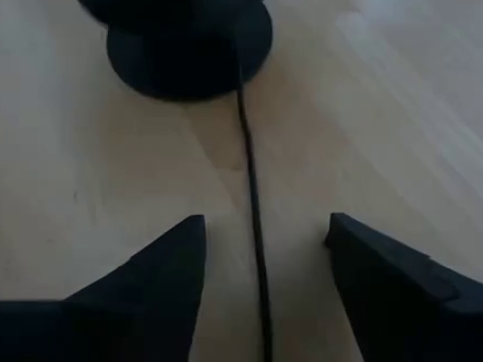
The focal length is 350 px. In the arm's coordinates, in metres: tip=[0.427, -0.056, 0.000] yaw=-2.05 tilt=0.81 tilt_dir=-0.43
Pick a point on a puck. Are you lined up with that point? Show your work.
Puck: at (197, 62)
Going straight down, the gripper lands at: (268, 226)
Offset right in the picture ≈ -0.024 m
Offset up in the picture ≈ 0.061 m
Picture right, in the arm's axes = (cos(yaw), sin(yaw)) = (cos(-2.05), sin(-2.05)) = (-0.461, -0.887)
Picture up, in the arm's axes = (-sin(yaw), cos(yaw)) = (0.887, -0.461)
Move = offset right · picture right + offset up · picture up = -0.024 · (-0.461, -0.887) + 0.061 · (0.887, -0.461) = (0.065, -0.007) m
Target = tip + move = (0.427, -0.056) + (0.065, -0.007) = (0.492, -0.063) m
Distance to move = √(0.065² + (-0.007)²) = 0.065 m
Lined up (within 0.02 m)? 0.065 ≥ 0.02, so no
